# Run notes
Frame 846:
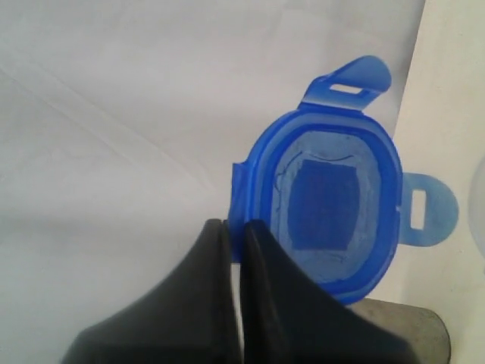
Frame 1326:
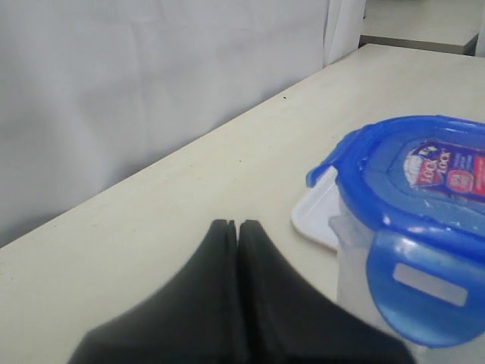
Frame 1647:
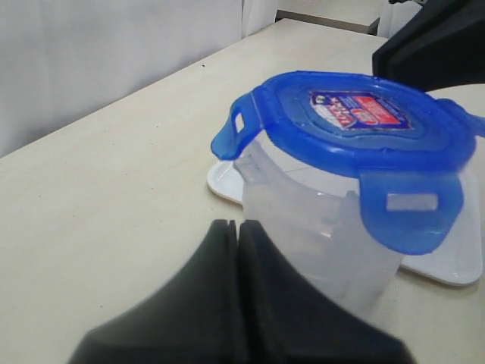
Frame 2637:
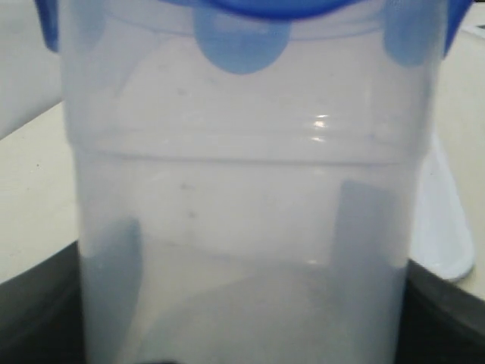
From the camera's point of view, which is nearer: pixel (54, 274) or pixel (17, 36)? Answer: pixel (54, 274)
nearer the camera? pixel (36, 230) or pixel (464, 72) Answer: pixel (36, 230)
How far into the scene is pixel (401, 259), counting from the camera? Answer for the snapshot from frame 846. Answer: ~45.8 cm
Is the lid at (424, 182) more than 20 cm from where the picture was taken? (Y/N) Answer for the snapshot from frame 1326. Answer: N
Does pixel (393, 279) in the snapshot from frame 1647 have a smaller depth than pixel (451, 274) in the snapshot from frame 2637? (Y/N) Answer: N
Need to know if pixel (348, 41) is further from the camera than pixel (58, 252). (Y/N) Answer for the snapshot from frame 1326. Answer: Y
